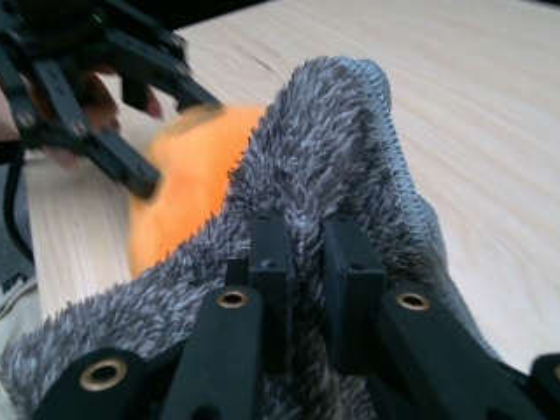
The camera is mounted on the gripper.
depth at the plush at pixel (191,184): 17 cm
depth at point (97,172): 32 cm
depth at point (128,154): 18 cm
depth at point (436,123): 32 cm
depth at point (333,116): 10 cm
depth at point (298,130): 10 cm
